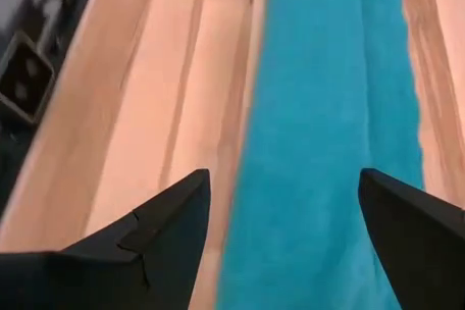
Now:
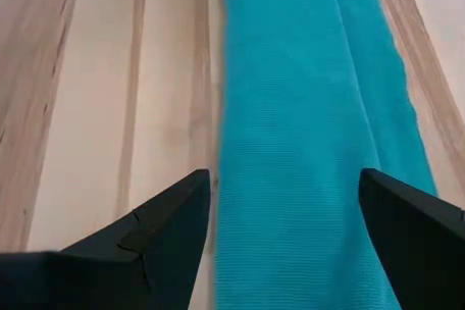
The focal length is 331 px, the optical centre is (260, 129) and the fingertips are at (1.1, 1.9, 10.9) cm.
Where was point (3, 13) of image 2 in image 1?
[89, 37]
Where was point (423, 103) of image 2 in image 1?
[432, 146]
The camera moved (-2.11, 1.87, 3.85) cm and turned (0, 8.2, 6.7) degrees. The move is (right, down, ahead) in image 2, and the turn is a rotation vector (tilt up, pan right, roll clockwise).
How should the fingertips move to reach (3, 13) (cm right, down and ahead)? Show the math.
Match in image 1: (89, 37)
Lens distortion: small
With the camera's turn undone = (89, 37) rotated by (0, -8.2, -6.7) degrees = (13, 54)
Shift in y = 54 - 13 = 41 px
Pixels from centre = 54 - 129 = -75 px
Depth = (focal length × move down - pixels from centre × move ahead) / shift = (331 × 1.87 - (-75) × 3.85) / 41 = (618.97 - (-288.75)) / 41 = 907.72 / 41 = 22.1 cm
Right of the camera ≈ -17.4 cm
Down from the camera ≈ -7.8 cm
From the fingertips = (right, down, depth) - fingertips = (-17.4, -7.8, 22.1) - (1.1, 1.9, 10.9) = (-18.5, -9.7, 11.2) cm
Would the fingertips close on that exact spot? no
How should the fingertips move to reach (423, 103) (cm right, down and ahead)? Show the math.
Match in image 1: (432, 146)
Lens distortion: small
With the camera's turn undone = (432, 146) rotated by (0, -8.2, -6.7) degrees = (376, 129)
Shift in x = 376 - 423 = -47 px
Pixels from centre = 376 - 260 = 116 px
Depth = (focal length × move right - pixels from centre × move ahead) / shift = (331 × (-2.11) - 116 × 3.85) / (-47) = (-698.41 - 446.6) / (-47) = -1145.01 / (-47) = 24.4 cm
Right of the camera = (x - centre x) × depth / focal length = (423 - 260) × 24.4 / 331 = 12.0 cm
Down from the camera = (y - centre y) × depth / focal length = (103 - 129) × 24.4 / 331 = -1.9 cm
From the fingertips = (right, down, depth) - fingertips = (12.0, -1.9, 24.4) - (1.1, 1.9, 10.9) = (10.9, -3.8, 13.5) cm
Would the fingertips close on that exact spot? no
